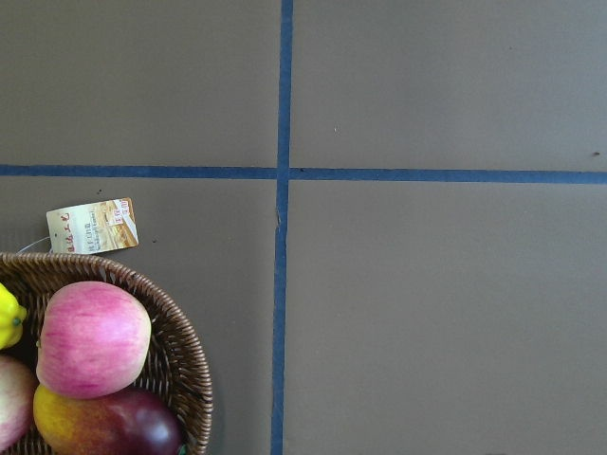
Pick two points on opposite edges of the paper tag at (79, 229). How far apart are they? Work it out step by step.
Real size ≈ 7.1 cm
Endpoints: (49, 235), (134, 221)
Size in pixels = √((134 − 49)² + (235 − 221)²) = 86 px
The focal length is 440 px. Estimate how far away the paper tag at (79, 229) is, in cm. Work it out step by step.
Distance from the camera = focal length × real size / size in pixels = 440 × 7.1 / 86 = 36.3 cm
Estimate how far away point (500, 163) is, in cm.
36.4
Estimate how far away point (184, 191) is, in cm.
37.6
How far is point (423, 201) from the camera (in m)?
0.367
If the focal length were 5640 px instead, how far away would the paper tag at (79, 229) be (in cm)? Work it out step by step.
Distance from the camera = focal length × real size / size in pixels = 5640 × 7.1 / 86 = 465.6 cm
